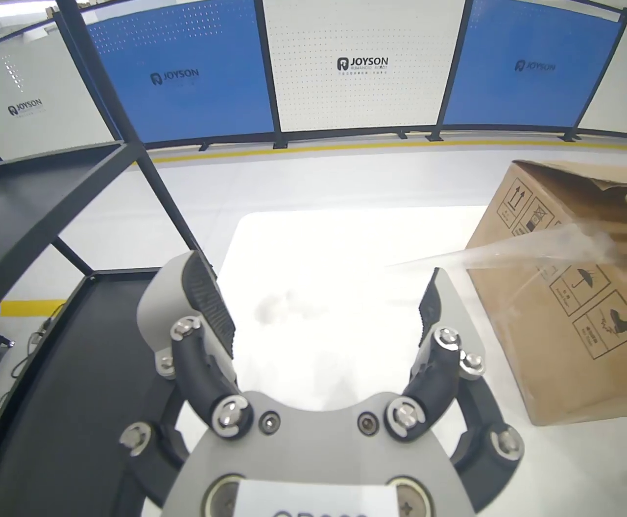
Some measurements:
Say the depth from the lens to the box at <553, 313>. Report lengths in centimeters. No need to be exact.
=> 20 cm
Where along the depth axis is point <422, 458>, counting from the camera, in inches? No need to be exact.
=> 2 in
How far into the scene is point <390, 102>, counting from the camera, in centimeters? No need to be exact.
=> 196 cm
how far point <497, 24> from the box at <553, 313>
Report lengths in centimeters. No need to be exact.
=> 250 cm
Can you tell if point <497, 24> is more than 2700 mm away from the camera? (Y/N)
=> N
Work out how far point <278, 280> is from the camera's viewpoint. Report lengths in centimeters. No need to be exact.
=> 36 cm
